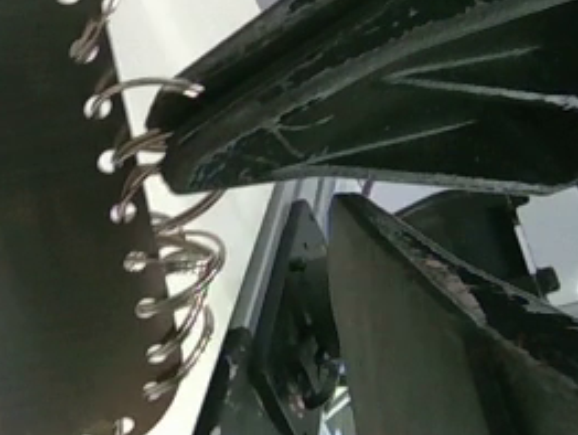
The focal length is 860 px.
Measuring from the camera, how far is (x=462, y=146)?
0.163m

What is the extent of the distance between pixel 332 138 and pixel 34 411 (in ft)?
0.243

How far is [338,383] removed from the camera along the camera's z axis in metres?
0.580

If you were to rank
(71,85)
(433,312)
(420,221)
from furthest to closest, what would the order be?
1. (420,221)
2. (71,85)
3. (433,312)

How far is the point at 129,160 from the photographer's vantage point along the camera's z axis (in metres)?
0.137

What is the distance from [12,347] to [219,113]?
59 millimetres

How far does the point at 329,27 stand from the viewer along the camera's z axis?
12.9cm

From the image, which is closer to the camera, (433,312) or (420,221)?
(433,312)

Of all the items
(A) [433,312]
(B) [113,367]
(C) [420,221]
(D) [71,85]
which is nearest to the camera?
(A) [433,312]

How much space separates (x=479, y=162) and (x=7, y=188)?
0.278ft

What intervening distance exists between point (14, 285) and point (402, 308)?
0.070 m

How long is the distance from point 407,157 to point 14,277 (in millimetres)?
72

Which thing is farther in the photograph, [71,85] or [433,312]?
[71,85]

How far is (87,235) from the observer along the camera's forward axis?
142 millimetres

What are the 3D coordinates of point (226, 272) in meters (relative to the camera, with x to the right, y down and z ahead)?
(-0.036, 0.030, 0.483)

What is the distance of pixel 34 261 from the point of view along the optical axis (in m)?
0.144

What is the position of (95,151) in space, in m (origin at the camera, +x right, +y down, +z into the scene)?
(-0.031, -0.010, 0.135)

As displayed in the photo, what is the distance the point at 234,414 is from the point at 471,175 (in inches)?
11.66

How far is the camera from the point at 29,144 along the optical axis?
135mm

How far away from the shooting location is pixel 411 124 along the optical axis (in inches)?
6.15

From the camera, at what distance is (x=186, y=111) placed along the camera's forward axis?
0.133 metres

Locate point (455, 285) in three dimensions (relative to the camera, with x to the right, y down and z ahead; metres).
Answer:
(0.019, 0.008, 0.107)

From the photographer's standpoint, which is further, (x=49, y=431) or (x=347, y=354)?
(x=49, y=431)
